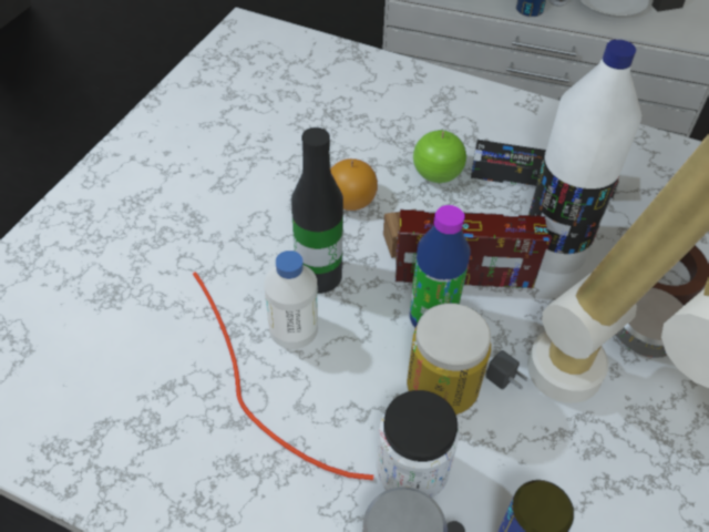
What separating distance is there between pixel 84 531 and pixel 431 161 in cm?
61.8

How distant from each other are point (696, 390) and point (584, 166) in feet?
0.955

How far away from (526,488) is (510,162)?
53.0 cm

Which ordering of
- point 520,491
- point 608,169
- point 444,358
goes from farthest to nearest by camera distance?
point 608,169
point 444,358
point 520,491

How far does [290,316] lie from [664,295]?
0.450 meters

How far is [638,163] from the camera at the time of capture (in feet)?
3.716

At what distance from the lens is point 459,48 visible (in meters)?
2.132

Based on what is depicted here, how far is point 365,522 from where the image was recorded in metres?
0.674

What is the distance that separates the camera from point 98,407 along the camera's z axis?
0.861 metres

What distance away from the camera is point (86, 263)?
99.1 cm

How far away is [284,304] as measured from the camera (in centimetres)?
84.7

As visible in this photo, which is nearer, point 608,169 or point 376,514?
point 376,514

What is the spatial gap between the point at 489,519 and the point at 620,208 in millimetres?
498

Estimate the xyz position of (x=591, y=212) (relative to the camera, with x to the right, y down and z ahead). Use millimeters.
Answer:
(278, -63, 909)

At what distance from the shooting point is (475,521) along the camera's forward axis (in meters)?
0.787

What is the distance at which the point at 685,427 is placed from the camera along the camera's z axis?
86.0cm

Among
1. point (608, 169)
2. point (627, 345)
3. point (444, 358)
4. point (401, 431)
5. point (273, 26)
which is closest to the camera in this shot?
point (401, 431)

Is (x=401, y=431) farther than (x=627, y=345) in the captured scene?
No

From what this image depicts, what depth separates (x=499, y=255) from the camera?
3.060 ft

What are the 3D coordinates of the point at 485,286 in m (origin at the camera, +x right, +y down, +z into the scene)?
(0.166, 0.026, 0.981)

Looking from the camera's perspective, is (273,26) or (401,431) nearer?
(401,431)

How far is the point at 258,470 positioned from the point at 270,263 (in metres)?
0.284

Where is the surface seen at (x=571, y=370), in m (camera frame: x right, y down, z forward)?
(0.239, 0.116, 0.854)
